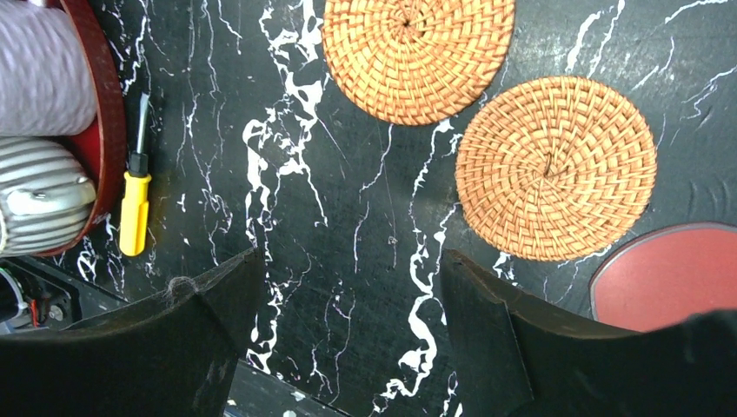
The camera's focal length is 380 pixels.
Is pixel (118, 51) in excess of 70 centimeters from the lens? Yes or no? no
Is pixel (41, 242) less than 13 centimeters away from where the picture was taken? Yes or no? no
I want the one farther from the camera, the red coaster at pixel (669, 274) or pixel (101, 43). pixel (101, 43)
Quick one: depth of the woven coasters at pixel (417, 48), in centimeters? 20.6 centimeters
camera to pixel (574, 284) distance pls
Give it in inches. 8.5 inches
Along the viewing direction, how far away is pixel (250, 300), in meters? 0.132 meters
